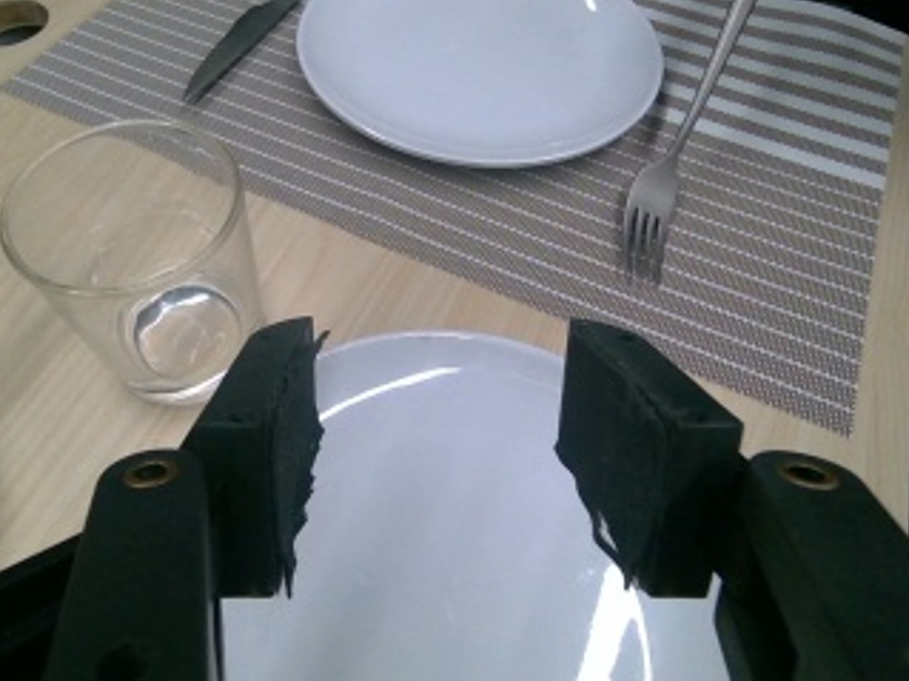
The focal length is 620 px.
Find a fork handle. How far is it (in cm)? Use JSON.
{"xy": [699, 101], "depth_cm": 29.7}
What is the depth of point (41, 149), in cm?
32.1
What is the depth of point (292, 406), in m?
0.09
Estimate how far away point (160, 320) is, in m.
0.20
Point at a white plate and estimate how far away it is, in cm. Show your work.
Location: (485, 81)
Endpoints: (312, 82), (659, 82)
Apparent size = 659 - 312 = 347 px
Physical size: about 18.5 cm
Distance = focal length * physical size / apparent size = 620 * 18.5 / 347 = 33.1 cm
